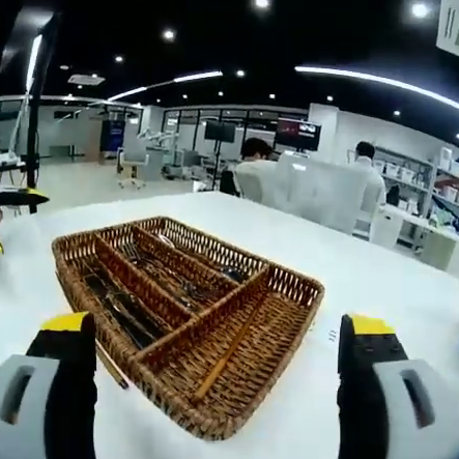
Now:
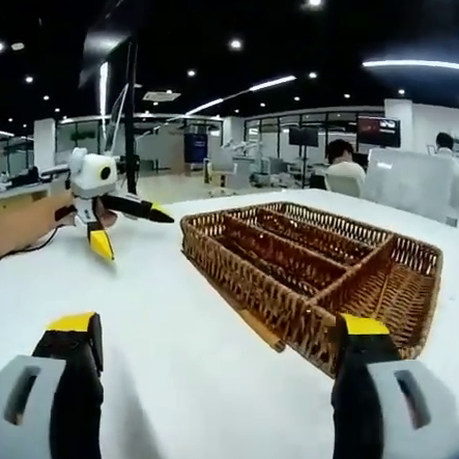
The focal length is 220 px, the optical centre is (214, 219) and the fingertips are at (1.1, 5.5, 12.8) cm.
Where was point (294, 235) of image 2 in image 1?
[164, 258]
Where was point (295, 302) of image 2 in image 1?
[122, 354]
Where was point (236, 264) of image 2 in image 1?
[83, 304]
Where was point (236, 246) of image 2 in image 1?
[105, 268]
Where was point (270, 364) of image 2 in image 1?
[116, 398]
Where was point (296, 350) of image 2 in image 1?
[139, 389]
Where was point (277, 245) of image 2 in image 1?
[134, 277]
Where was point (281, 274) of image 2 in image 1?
[137, 305]
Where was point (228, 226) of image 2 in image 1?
[99, 247]
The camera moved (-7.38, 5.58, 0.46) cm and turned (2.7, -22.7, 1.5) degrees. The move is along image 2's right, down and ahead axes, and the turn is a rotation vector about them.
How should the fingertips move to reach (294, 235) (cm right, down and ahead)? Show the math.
Match in image 1: (164, 258)
Lens distortion: too large to triangulate
Depth by eye ≈ 35.5 cm
Right of the camera ≈ 13.6 cm
Down from the camera ≈ 2.7 cm
Offset = (right, down, depth) - fingertips = (13.6, 2.7, 35.5) - (1.1, 5.5, 12.8) = (12.5, -2.8, 22.7) cm
Would the fingertips close on that exact spot? no
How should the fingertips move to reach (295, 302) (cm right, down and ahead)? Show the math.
Match in image 1: (122, 354)
Lens distortion: too large to triangulate
Depth by eye ≈ 15.0 cm
Right of the camera ≈ 6.1 cm
Down from the camera ≈ 6.2 cm
Offset = (right, down, depth) - fingertips = (6.1, 6.2, 15.0) - (1.1, 5.5, 12.8) = (5.0, 0.7, 2.2) cm
Would the fingertips close on that exact spot? no
